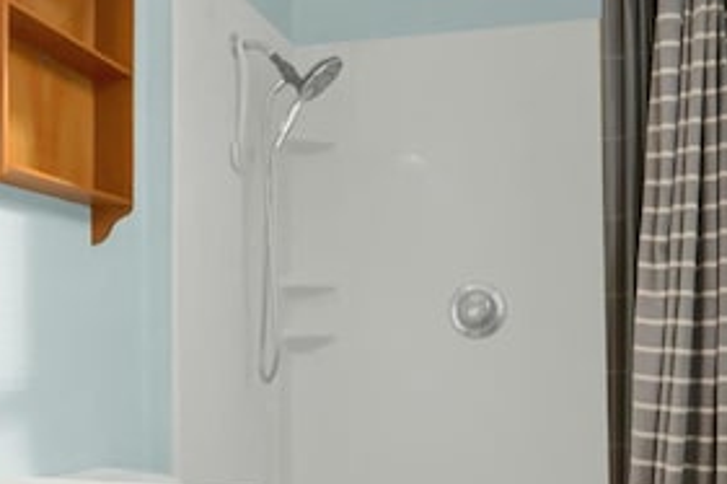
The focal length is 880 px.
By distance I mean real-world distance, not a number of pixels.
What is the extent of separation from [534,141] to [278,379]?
3.58ft

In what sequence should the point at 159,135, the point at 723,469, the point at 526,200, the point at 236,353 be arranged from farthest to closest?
1. the point at 526,200
2. the point at 236,353
3. the point at 159,135
4. the point at 723,469

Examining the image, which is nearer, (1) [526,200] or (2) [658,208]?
(2) [658,208]

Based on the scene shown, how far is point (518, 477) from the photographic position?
8.85 ft

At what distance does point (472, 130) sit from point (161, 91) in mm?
1183

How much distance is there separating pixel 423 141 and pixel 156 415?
54.6 inches

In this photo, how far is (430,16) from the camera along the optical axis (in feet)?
9.78

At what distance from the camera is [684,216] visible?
168cm

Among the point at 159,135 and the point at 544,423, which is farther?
the point at 544,423

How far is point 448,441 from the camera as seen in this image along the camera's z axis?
277cm

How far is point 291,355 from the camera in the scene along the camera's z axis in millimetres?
2876

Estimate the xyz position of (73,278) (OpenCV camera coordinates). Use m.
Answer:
(-0.55, 0.07, 1.65)

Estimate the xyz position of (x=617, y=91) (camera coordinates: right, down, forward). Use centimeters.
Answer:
(51, -30, 184)

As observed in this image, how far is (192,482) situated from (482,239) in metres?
1.27

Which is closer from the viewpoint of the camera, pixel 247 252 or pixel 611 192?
pixel 611 192

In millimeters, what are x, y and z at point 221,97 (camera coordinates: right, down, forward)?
(-363, -360, 2262)

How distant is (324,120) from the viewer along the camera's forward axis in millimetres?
2935

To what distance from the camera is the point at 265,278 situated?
2.51 metres

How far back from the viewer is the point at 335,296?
2.90 meters

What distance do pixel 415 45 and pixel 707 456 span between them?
1696mm

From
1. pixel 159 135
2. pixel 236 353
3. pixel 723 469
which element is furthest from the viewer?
pixel 236 353

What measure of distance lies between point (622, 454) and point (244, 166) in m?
1.27

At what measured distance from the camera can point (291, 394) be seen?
2.86 metres
